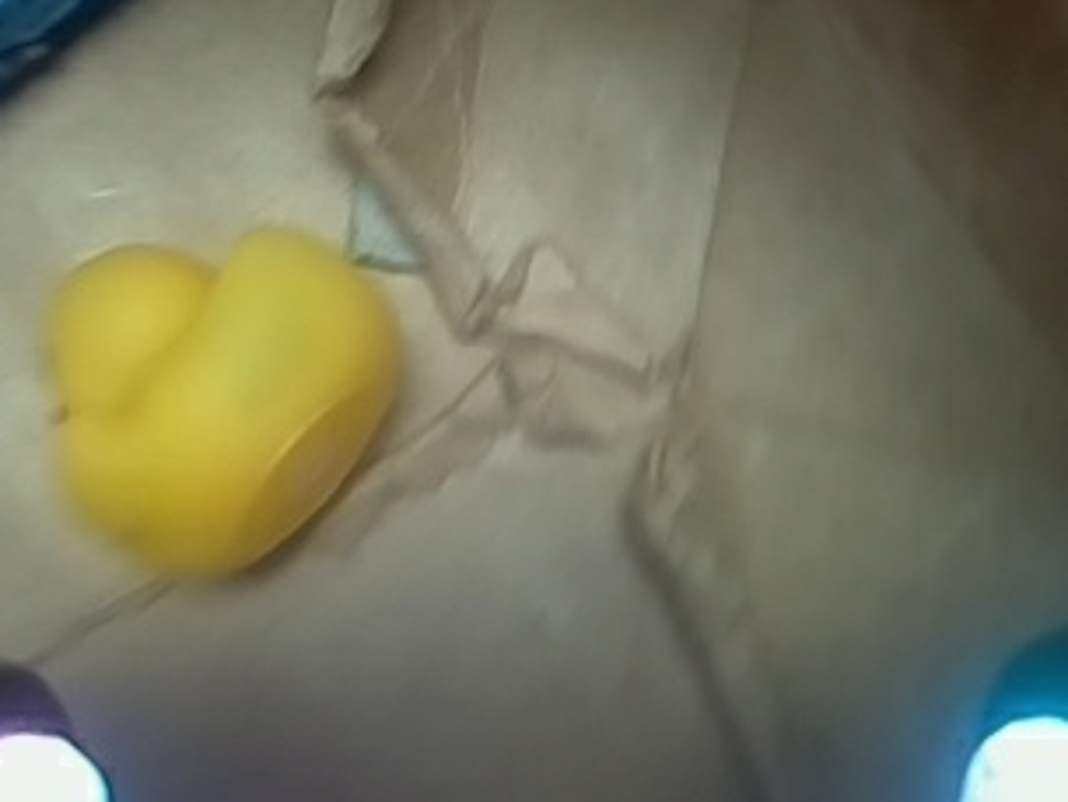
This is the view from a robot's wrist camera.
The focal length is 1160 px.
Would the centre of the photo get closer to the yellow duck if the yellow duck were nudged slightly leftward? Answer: no
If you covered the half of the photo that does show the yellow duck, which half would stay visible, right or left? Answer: right
